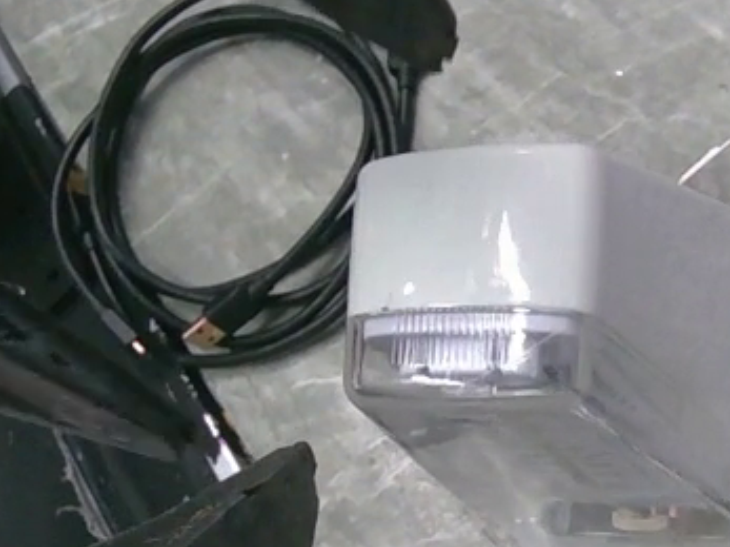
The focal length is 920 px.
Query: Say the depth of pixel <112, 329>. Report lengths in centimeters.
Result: 40.5 centimeters
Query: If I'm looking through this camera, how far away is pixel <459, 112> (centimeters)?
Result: 36.8 centimeters
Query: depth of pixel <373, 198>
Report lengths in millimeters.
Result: 137 millimeters
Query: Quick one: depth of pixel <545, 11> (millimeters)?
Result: 360 millimeters
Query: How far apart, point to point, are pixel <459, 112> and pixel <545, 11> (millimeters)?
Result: 52 millimeters
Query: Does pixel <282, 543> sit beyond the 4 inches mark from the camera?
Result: Yes
